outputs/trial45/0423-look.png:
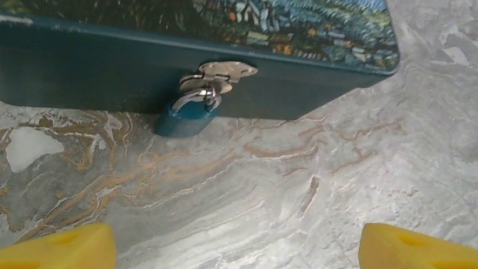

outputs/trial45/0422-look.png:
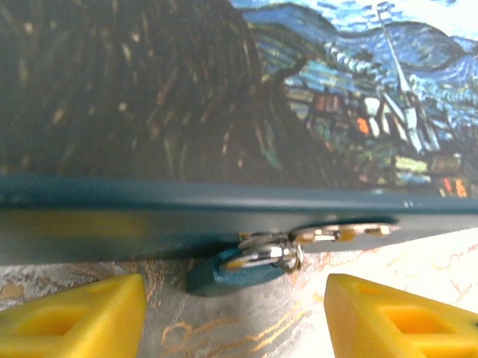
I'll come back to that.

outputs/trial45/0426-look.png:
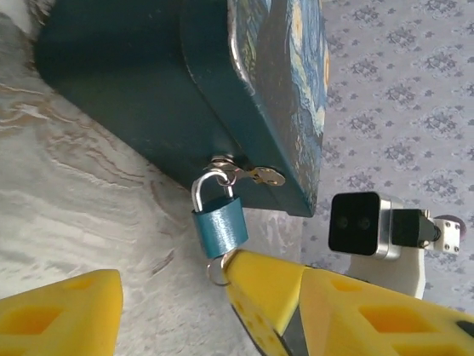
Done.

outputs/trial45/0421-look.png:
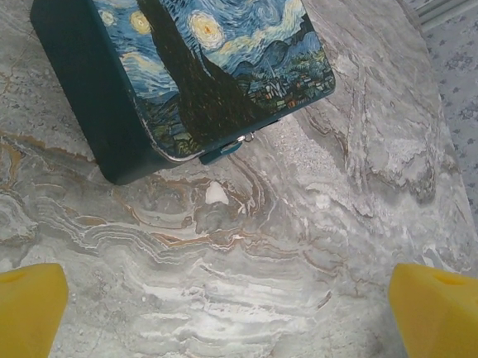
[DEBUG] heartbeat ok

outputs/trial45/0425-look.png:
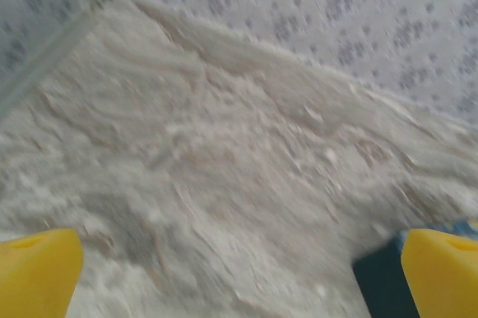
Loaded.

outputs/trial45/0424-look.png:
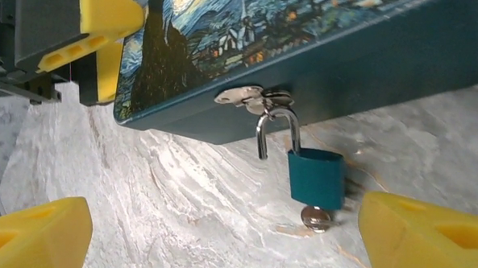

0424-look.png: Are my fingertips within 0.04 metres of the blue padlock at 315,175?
no
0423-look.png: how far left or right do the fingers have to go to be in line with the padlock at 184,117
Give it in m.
0.023 to the left
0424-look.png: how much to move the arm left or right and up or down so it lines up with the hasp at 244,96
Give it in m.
0.008 to the right and 0.017 up
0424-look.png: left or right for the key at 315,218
right
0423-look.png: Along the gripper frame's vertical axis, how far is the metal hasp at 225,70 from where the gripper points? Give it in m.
0.032 up
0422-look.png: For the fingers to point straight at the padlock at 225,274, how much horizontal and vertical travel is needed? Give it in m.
0.003 to the left and 0.013 up
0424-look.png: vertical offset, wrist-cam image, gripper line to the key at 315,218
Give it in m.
0.047 down
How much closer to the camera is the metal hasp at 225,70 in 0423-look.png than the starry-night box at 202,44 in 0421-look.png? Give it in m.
0.048
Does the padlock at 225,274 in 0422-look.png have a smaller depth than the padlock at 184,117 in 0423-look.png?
yes
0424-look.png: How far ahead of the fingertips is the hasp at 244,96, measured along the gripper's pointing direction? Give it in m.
0.042
